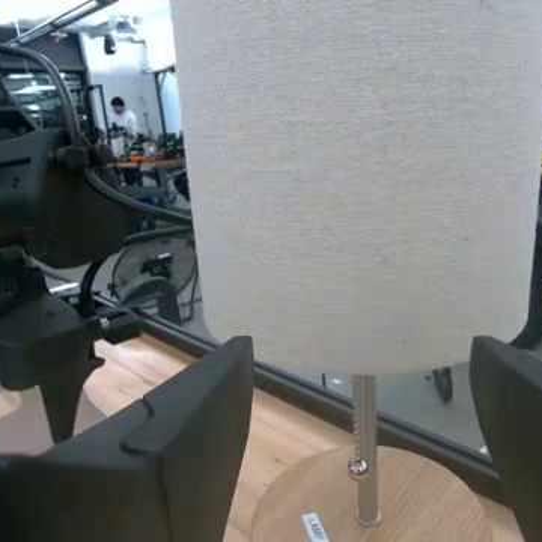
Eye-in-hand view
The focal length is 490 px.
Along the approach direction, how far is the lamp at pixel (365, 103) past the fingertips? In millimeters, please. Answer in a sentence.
Ignoring sideways offset, the lamp at pixel (365, 103) is ahead of the fingertips along the tool axis by 85 mm.
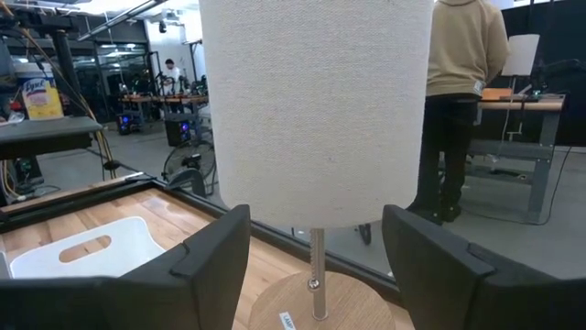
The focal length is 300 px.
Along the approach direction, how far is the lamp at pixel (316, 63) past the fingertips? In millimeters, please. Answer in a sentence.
Ignoring sideways offset, the lamp at pixel (316, 63) is ahead of the fingertips along the tool axis by 86 mm.
